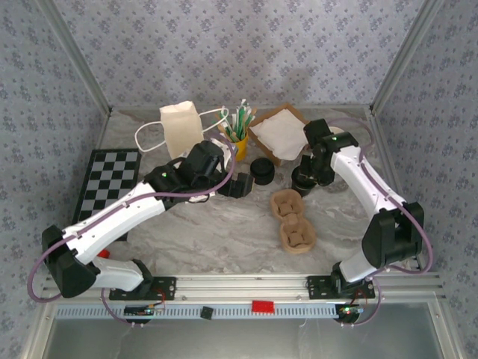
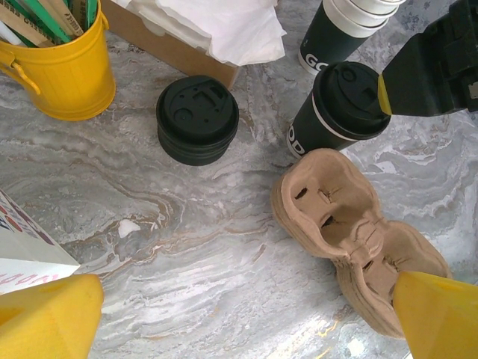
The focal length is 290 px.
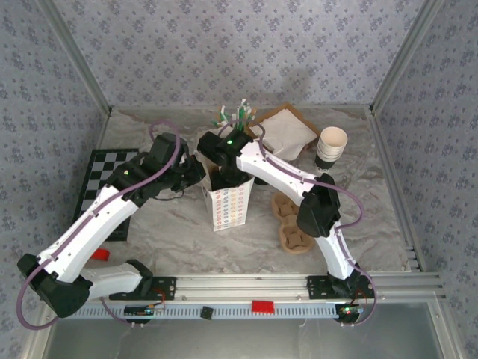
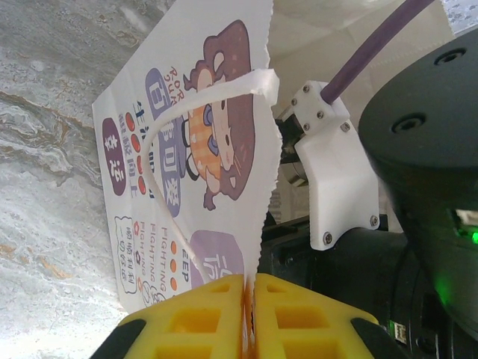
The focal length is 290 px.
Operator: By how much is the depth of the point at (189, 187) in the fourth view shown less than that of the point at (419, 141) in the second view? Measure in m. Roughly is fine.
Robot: 0.31 metres
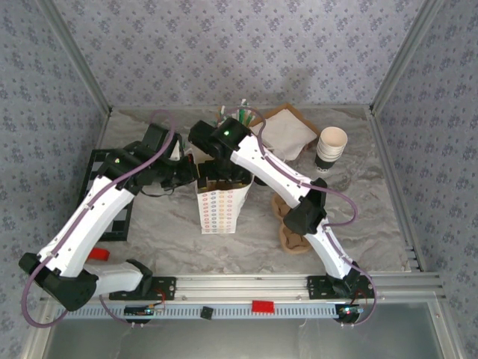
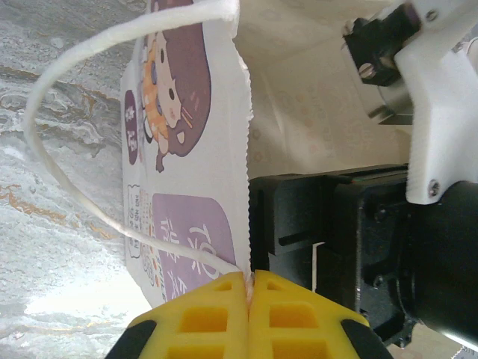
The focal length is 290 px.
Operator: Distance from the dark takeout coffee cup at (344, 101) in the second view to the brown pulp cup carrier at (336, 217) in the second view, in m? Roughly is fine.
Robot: about 0.14 metres
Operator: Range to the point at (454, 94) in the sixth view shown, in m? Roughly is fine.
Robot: about 0.10 metres
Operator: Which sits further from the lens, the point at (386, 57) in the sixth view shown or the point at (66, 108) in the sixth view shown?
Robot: the point at (66, 108) in the sixth view shown
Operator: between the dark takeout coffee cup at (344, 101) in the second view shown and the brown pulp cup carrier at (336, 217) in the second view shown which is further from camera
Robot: the brown pulp cup carrier
